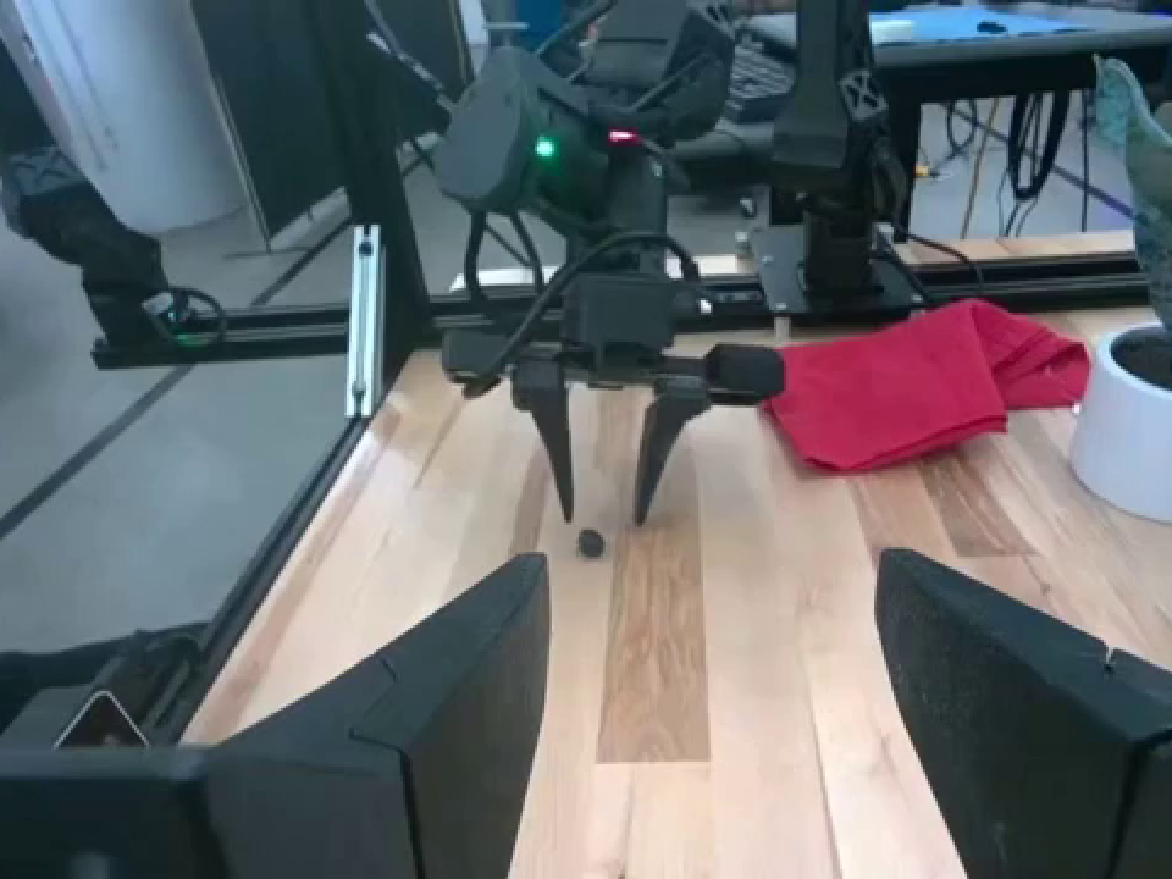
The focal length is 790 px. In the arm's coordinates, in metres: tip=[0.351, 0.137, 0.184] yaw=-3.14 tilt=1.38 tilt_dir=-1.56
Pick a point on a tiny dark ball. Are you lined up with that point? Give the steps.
Tiny dark ball: at (592, 545)
Where the gripper would land if it went straight down: below the picture
Offset right in the picture ~ -0.047 m
Offset up in the picture ~ 0.254 m
Picture right, in the arm's axes = (cos(yaw), sin(yaw)) = (cos(-3.14), sin(-3.14)) = (-1.000, -0.002)
Picture up, in the arm's axes = (-sin(yaw), cos(yaw)) = (0.002, -1.000)
Move = offset right * picture right + offset up * picture up = -0.047 * (-1.000, -0.002) + 0.254 * (0.002, -1.000) = (0.048, -0.254) m
Target = tip + move = (0.351, 0.137) + (0.048, -0.254) = (0.399, -0.117) m
Length of the move = sqrt(0.048**2 + (-0.254)**2) = 0.258 m
Lined up (within 0.02 m)? 0.258 >= 0.02, so no
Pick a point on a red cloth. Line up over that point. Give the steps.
Red cloth: at (894, 391)
Where the gripper would land if it went straight down: below the picture
Offset right in the picture ~ 0.145 m
Offset up in the picture ~ 0.367 m
Picture right, in the arm's axes = (cos(yaw), sin(yaw)) = (cos(-3.14), sin(-3.14)) = (-1.000, -0.002)
Picture up, in the arm's axes = (-sin(yaw), cos(yaw)) = (0.002, -1.000)
Move = offset right * picture right + offset up * picture up = 0.145 * (-1.000, -0.002) + 0.367 * (0.002, -1.000) = (-0.144, -0.367) m
Target = tip + move = (0.351, 0.137) + (-0.144, -0.367) = (0.207, -0.230) m
Length of the move = sqrt((-0.144)**2 + (-0.367)**2) = 0.394 m
Lined up to begin with (within 0.02 m)? 0.394 >= 0.02, so no
